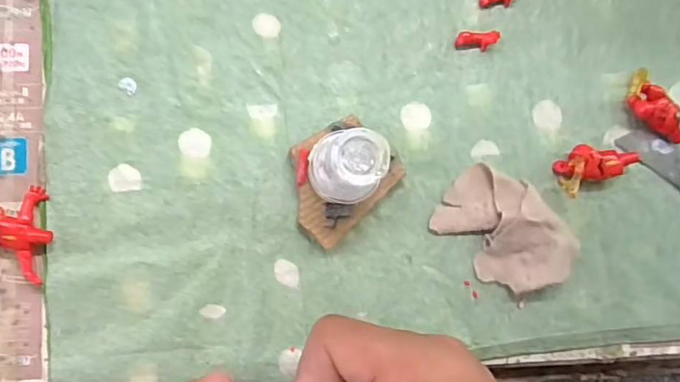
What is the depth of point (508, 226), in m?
0.267
